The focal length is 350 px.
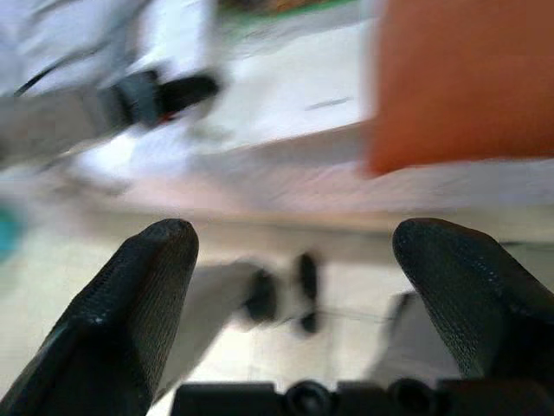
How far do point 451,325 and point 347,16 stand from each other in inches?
15.16

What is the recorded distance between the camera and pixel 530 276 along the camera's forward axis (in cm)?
6.6

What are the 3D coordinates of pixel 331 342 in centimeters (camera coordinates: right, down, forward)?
(11.5, 29.8, 75.8)

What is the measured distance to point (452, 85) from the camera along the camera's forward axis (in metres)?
0.238

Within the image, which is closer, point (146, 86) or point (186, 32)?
point (146, 86)

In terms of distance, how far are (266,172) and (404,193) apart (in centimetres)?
15.9

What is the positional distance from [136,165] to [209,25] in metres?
0.219

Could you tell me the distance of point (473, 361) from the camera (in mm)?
71

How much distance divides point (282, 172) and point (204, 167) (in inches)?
4.32

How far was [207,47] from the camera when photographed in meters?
0.467

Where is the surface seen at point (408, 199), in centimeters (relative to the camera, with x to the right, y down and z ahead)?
(14.9, -0.6, 40.2)

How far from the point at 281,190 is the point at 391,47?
0.213m

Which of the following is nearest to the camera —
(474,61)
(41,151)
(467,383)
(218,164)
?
(467,383)

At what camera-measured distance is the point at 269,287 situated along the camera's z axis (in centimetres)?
50.0

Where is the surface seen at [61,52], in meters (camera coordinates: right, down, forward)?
(-0.323, -0.228, 0.519)

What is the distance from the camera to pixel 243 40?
0.441 meters

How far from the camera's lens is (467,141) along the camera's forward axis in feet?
0.794

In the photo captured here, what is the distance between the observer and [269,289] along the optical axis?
497 mm

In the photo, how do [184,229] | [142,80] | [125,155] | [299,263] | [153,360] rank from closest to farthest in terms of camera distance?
1. [153,360]
2. [184,229]
3. [142,80]
4. [125,155]
5. [299,263]

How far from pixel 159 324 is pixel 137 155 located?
47.3 cm

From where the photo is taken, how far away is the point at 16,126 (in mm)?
246

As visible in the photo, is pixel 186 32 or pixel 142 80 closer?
pixel 142 80

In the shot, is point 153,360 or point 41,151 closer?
point 153,360
